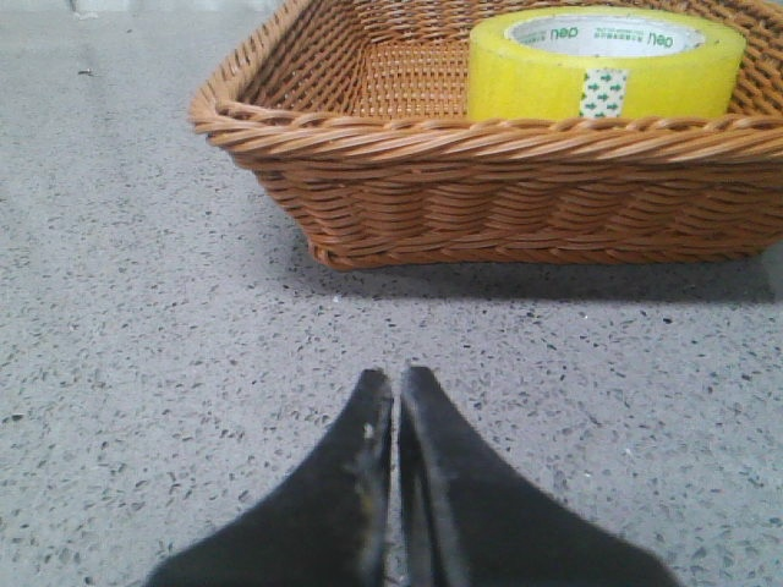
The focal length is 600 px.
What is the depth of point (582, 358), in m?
0.190
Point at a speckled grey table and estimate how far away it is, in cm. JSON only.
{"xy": [136, 307], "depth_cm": 21.7}
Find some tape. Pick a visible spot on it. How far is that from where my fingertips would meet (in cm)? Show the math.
Where the fingertips would meet: at (390, 440), depth ≈ 11.6 cm
Tape: at (606, 64), depth ≈ 21.9 cm
Forward = object depth - fingertip depth = 21.9 - 11.6 = 10.3 cm
Right of the fingertips ≈ 7.7 cm
Down from the fingertips ≈ -10.7 cm
Distance = √(forward² + right² + down²) = √(10.3² + 7.7² + (-10.7)²) = 16.7 cm
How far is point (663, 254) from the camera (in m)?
0.222
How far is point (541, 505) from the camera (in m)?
0.066
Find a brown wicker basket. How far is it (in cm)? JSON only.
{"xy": [368, 136], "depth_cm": 17.0}
